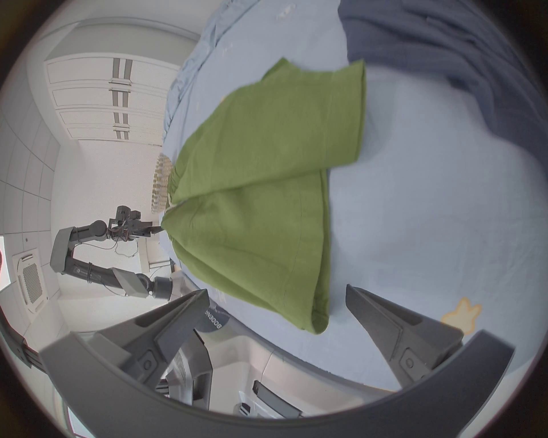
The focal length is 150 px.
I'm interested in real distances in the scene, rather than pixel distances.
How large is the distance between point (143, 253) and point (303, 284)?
3486 mm

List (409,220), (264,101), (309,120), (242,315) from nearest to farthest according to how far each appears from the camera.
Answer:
(409,220) < (309,120) < (264,101) < (242,315)

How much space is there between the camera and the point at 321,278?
11.8 cm

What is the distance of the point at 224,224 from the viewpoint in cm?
19.2

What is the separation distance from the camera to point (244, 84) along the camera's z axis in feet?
0.639

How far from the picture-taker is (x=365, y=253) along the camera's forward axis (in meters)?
0.098

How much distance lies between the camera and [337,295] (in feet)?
0.371

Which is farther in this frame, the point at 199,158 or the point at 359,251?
the point at 199,158

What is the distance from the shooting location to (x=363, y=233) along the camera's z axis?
100 mm

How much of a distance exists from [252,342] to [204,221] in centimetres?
21.1

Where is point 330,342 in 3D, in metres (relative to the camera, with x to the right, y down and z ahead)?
(0.058, 0.123, 0.115)

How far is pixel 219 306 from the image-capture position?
278mm

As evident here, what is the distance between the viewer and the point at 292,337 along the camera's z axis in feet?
0.486

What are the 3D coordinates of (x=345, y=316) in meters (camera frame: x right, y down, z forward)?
(0.063, 0.085, 0.108)

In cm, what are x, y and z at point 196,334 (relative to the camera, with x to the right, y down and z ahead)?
(-13.9, 20.9, 20.8)

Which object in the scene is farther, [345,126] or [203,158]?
[203,158]

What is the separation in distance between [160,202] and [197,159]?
1.469 feet

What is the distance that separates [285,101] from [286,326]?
0.238m

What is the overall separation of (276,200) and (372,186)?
0.290 ft

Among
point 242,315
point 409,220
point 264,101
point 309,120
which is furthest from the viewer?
point 242,315

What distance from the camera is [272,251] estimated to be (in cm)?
14.5
